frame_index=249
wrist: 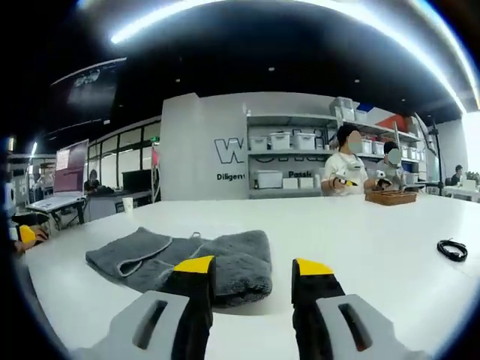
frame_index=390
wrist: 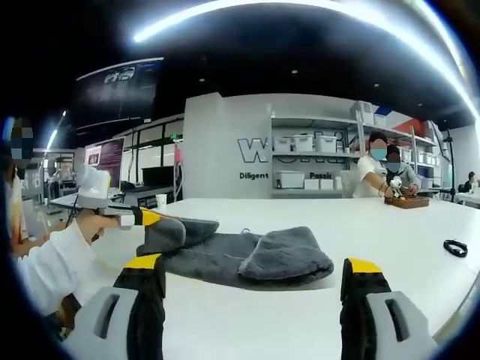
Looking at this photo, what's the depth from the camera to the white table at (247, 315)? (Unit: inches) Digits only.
6.7
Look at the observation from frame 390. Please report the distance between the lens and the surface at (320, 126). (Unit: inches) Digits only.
99.0
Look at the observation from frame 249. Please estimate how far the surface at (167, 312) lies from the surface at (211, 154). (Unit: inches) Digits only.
116.0
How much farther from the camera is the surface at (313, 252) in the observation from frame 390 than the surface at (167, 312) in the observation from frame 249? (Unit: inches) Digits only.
9.2
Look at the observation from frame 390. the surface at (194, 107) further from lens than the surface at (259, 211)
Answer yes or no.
yes
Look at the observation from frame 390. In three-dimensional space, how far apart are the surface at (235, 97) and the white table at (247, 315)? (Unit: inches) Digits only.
132.8
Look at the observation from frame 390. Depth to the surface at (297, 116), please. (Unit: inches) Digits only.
86.0
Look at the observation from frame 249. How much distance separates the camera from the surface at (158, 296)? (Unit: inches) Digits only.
2.0
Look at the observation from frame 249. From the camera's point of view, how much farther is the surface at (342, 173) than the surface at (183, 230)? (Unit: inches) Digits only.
28.1
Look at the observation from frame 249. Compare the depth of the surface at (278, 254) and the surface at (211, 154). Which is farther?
surface at (211, 154)
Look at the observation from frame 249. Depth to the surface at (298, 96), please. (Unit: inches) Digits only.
106.4
